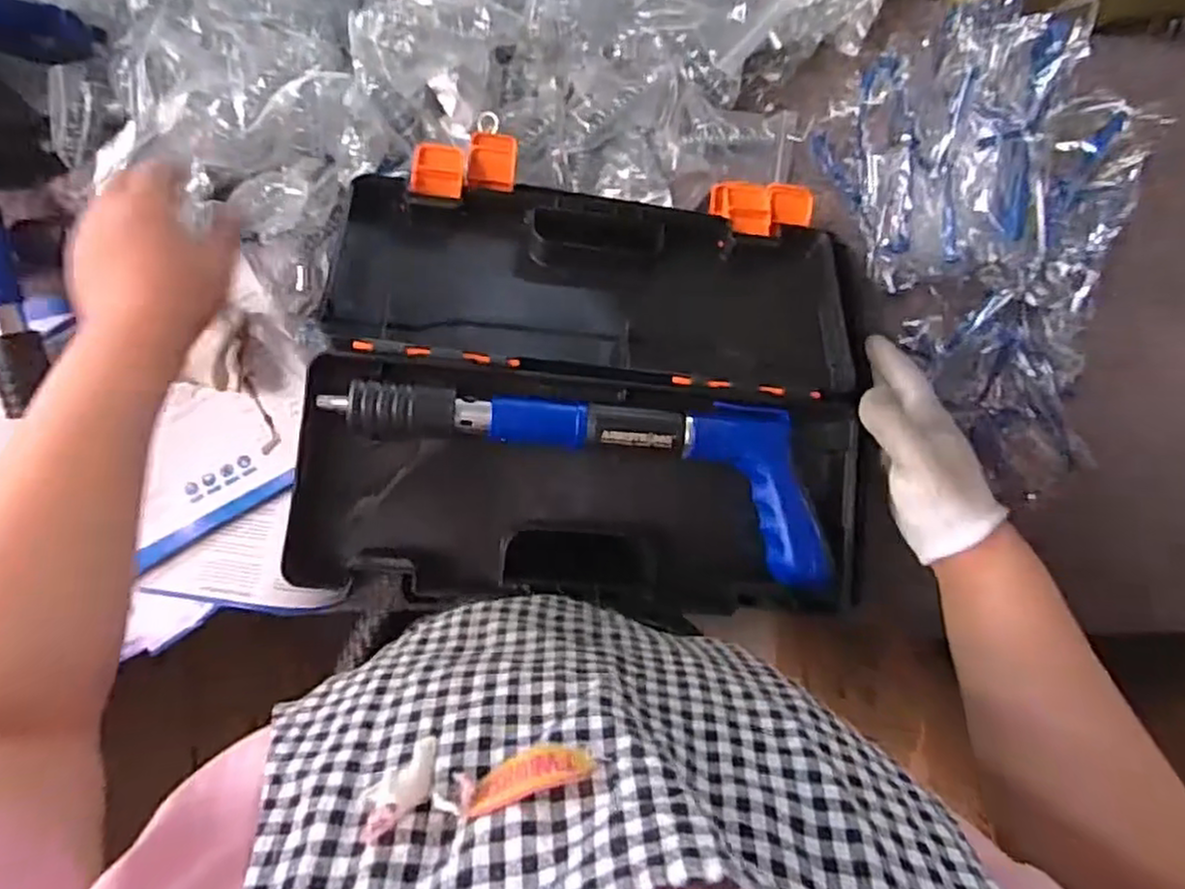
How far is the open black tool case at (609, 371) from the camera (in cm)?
47.8
